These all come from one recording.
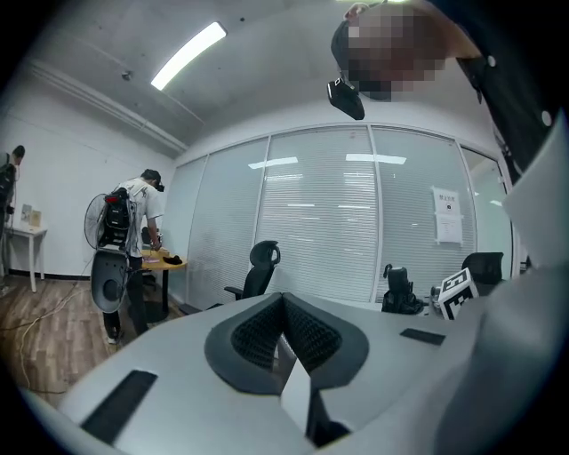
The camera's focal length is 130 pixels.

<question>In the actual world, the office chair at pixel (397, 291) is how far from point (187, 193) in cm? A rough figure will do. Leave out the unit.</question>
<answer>248</answer>
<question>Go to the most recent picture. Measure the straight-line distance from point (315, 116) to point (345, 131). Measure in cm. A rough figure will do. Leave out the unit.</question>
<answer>41</answer>
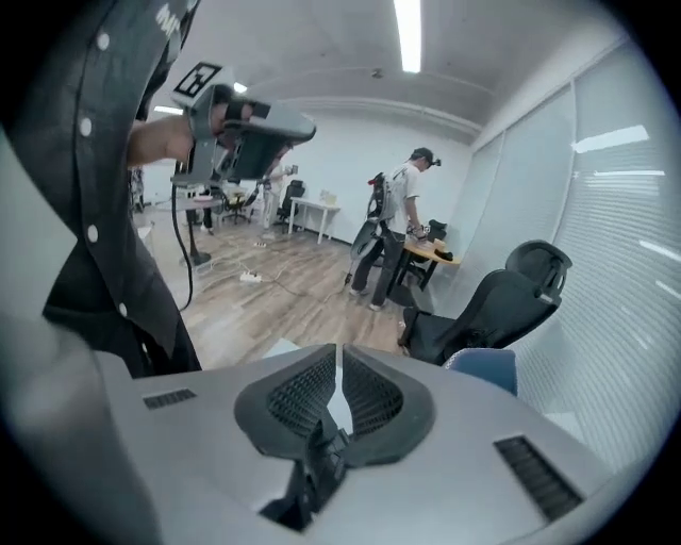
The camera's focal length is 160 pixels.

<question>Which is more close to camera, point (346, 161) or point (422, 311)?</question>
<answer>point (422, 311)</answer>
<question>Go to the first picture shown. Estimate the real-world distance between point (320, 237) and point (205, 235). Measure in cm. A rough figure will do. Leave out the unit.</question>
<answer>135</answer>
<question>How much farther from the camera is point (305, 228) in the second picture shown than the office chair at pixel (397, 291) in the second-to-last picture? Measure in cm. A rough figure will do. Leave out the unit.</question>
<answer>353</answer>
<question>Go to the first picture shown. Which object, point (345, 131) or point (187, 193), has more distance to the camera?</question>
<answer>point (187, 193)</answer>
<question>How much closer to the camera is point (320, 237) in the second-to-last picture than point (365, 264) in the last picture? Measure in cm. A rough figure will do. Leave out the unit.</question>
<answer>66</answer>
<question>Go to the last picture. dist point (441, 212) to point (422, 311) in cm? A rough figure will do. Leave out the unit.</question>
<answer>253</answer>
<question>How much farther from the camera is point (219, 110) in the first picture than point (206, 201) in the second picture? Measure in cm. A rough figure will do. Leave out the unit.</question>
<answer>49</answer>
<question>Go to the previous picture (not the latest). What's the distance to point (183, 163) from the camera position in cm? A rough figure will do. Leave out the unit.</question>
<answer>203</answer>
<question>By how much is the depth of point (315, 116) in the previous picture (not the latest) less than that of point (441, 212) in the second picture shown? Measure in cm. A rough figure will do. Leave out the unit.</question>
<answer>128</answer>
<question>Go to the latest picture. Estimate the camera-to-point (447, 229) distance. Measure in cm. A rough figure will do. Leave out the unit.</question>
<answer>251</answer>
